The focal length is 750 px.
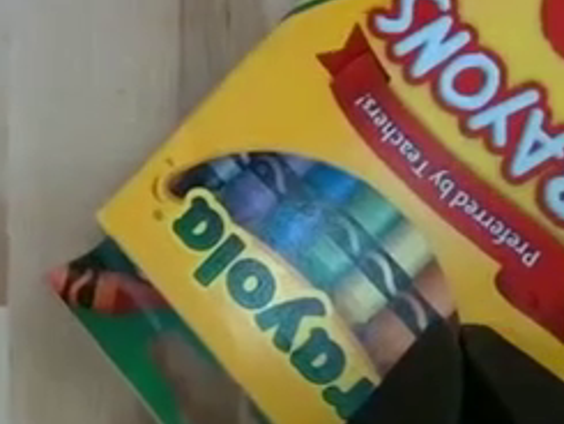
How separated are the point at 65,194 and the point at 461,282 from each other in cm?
7.3

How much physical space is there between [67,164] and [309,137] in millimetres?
48

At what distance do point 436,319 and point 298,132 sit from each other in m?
0.04

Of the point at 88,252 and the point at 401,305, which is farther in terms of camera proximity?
the point at 88,252

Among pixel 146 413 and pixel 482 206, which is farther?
pixel 146 413

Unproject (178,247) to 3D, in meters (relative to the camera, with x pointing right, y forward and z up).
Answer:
(-0.015, 0.119, -0.006)

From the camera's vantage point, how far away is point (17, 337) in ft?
0.46

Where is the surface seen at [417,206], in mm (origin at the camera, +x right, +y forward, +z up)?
(20, 108, 1)

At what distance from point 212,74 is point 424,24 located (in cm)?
3.9

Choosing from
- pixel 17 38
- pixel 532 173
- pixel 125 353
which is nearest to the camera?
pixel 532 173

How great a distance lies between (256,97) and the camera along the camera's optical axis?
4.69 inches

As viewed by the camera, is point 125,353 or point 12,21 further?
point 12,21

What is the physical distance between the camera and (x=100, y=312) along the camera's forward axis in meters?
0.13

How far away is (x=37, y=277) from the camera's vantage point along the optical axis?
0.455 feet

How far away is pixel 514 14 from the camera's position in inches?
4.20

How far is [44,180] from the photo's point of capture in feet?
0.46

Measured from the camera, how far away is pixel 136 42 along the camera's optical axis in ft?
0.45

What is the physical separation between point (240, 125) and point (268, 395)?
0.04m

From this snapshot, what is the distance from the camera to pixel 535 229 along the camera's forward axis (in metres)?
0.10

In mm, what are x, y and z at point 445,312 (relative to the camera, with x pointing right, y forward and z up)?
(23, 104, -14)

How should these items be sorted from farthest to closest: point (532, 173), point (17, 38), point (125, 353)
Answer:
point (17, 38)
point (125, 353)
point (532, 173)

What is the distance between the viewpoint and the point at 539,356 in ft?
0.33

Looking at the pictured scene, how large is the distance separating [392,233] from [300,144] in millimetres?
20
